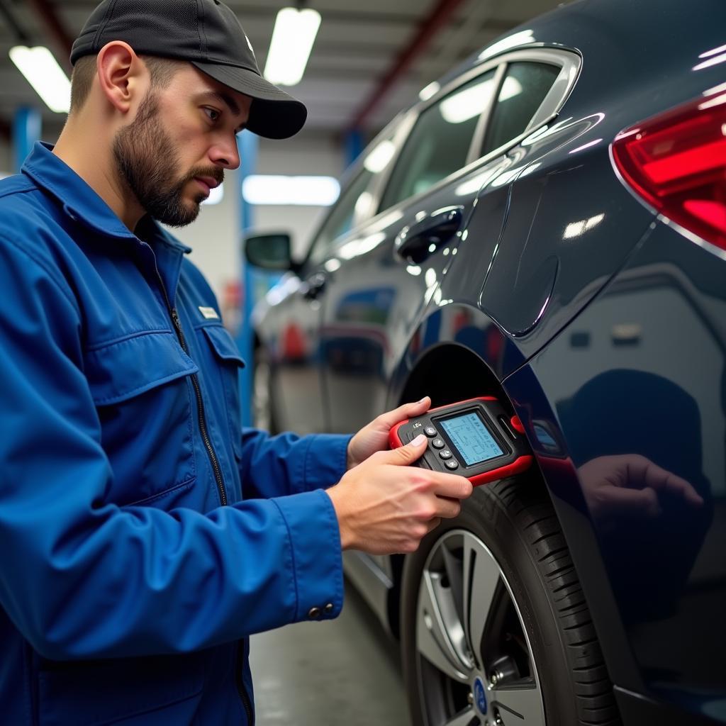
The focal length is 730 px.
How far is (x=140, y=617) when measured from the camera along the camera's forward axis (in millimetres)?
775

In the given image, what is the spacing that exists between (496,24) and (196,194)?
8402 millimetres

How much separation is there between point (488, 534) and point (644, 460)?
35cm

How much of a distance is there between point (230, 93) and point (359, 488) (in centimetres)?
61

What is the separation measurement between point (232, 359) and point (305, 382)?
129 centimetres

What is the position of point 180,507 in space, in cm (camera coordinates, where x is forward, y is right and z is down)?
(96, -24, 19)

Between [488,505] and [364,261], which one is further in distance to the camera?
[364,261]

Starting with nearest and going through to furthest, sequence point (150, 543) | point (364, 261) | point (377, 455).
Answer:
point (150, 543) → point (377, 455) → point (364, 261)

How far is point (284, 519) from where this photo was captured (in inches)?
34.0

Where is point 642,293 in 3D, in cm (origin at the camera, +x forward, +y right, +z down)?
(79, 30, -7)

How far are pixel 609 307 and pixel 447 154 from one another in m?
1.05

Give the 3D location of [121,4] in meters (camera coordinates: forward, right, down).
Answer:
(1.02, -0.34, -0.50)

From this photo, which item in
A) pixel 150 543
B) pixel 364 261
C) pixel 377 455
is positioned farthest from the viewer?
pixel 364 261

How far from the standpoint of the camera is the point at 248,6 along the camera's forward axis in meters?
7.50

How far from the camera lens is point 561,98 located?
3.68 feet

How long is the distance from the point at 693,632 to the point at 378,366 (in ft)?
3.02

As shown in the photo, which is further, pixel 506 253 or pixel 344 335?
pixel 344 335

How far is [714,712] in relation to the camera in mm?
752

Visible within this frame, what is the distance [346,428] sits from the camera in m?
1.96

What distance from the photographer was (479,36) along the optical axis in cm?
875

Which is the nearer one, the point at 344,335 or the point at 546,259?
the point at 546,259

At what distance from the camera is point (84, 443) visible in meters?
0.79

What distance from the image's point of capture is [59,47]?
7.97 meters
